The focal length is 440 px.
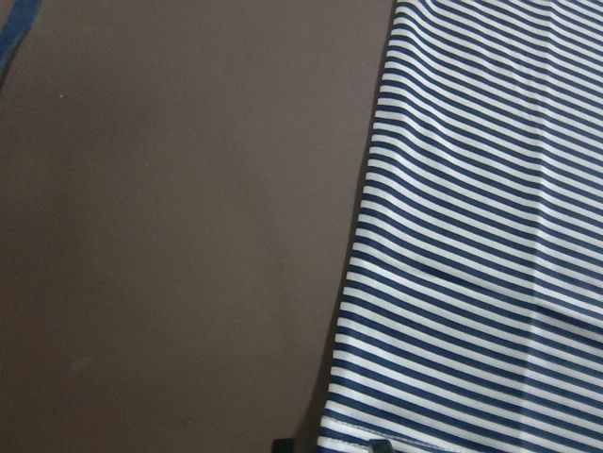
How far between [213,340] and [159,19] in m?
0.143

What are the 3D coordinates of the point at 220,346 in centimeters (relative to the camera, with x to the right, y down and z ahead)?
(-3.1, 4.6, 17.0)

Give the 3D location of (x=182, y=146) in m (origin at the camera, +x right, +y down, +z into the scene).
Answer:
(-0.051, -0.035, 0.186)

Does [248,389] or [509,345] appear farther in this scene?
[509,345]

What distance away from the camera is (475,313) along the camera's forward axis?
0.190 meters

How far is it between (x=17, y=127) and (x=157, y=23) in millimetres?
75

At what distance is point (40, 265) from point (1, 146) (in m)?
0.052

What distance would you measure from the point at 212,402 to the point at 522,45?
23.0 cm

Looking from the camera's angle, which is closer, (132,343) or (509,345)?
(132,343)

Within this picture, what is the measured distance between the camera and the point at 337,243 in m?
0.188

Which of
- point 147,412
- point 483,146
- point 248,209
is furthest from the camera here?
point 483,146

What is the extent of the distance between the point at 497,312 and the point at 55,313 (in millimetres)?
180

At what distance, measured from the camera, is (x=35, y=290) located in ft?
0.539

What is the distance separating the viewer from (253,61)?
20.0 cm

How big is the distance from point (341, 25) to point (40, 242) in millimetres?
164

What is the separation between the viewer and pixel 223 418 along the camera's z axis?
0.165 metres

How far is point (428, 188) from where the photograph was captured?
0.200 metres

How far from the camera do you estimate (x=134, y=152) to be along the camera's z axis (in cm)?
18.2

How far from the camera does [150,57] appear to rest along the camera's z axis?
0.193 meters

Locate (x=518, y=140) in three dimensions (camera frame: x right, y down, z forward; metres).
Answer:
(0.106, -0.043, 0.214)

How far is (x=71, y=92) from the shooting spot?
0.603 ft

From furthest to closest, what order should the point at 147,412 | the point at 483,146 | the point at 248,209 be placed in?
the point at 483,146
the point at 248,209
the point at 147,412

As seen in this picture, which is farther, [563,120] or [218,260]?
[563,120]
